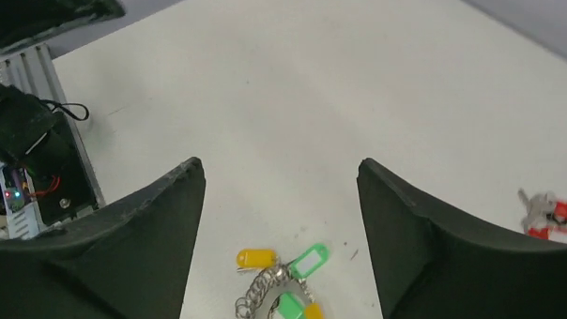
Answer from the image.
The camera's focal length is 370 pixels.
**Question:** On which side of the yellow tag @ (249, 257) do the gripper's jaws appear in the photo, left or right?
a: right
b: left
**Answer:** a

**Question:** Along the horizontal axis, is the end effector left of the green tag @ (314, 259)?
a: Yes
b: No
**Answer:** a

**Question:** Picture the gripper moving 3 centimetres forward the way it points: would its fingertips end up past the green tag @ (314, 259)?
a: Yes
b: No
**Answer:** b

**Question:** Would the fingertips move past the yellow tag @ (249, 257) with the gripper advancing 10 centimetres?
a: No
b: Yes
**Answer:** b

